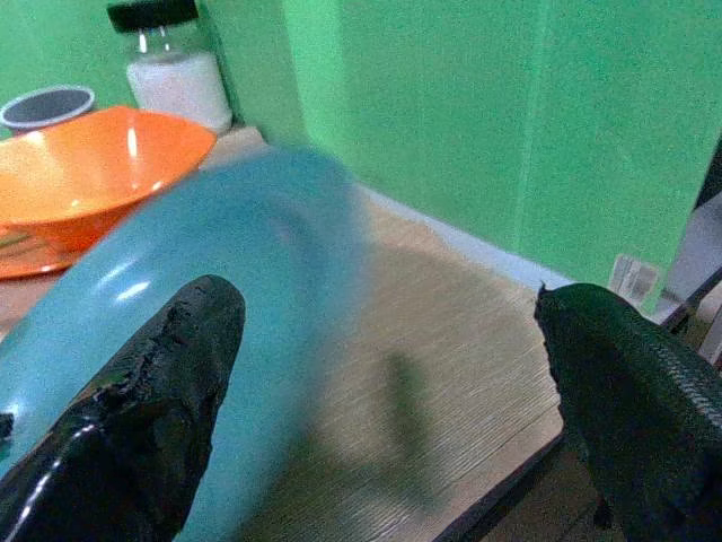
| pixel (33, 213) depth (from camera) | 34.9 cm |
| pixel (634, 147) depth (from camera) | 18.5 cm |
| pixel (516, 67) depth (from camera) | 21.5 cm |
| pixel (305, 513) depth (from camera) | 16.4 cm |
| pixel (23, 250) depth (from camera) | 34.9 cm |
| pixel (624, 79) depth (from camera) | 17.8 cm |
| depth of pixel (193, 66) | 50.0 cm |
